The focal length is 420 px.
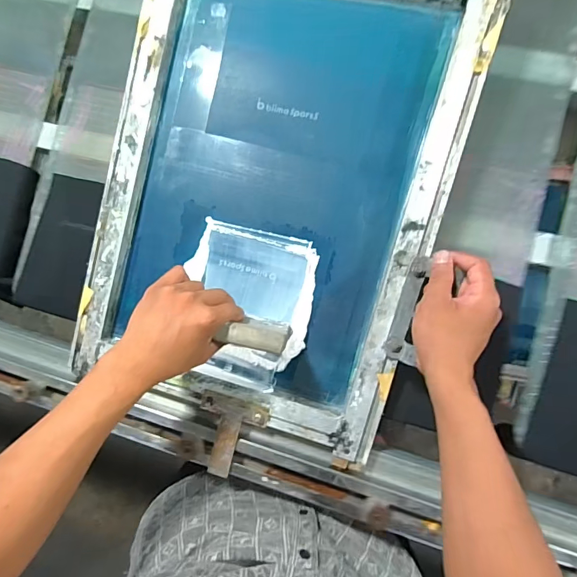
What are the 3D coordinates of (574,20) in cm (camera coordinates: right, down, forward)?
(35.3, -33.7, 57.1)

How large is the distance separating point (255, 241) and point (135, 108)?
0.221 metres

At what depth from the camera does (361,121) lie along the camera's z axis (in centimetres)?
49.9

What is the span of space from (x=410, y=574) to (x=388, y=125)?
54.8cm

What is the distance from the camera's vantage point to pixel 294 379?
0.529m

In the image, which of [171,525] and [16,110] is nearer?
[171,525]

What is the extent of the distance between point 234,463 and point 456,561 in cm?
25.4

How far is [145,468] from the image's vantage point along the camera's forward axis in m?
1.469

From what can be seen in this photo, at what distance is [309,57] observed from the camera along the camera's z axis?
1.629 feet

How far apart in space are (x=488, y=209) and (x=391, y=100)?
181mm

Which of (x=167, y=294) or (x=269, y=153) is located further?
(x=269, y=153)

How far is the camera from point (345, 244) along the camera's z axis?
51.1 centimetres

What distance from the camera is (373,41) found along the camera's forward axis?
48.6 cm

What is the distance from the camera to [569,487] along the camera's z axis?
1.216 meters

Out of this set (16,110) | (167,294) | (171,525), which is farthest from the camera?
(16,110)

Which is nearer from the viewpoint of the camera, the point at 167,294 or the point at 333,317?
the point at 167,294

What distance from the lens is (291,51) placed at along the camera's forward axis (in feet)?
1.636

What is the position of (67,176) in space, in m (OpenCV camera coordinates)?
(-0.324, -0.163, 0.571)

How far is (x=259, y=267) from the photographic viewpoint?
1.713ft

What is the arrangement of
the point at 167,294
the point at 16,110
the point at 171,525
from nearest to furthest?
1. the point at 167,294
2. the point at 171,525
3. the point at 16,110

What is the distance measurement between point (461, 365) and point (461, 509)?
0.122m

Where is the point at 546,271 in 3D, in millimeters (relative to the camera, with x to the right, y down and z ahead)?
(306, -20, 544)

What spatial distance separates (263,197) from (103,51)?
34.8cm
